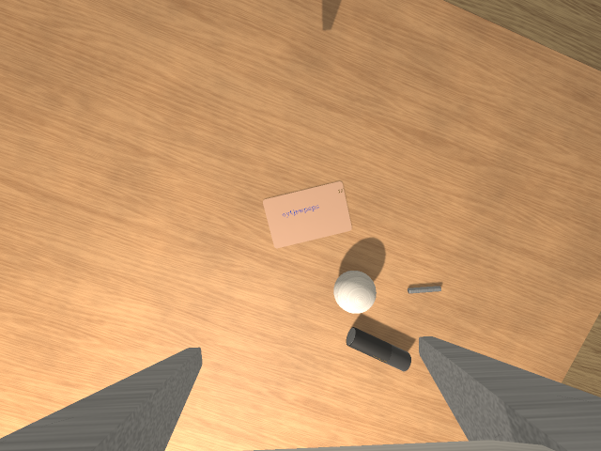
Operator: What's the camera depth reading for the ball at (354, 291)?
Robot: Roughly 24.3cm from the viewpoint.
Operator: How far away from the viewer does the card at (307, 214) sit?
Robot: Depth: 27.1cm.
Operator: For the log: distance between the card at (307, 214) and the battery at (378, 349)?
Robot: ~16.3cm
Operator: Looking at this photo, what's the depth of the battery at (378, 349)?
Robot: The battery at (378, 349) sits about 27.4cm away.
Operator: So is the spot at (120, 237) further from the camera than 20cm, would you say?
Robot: Yes
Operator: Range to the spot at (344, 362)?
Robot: It's 29.7cm away.
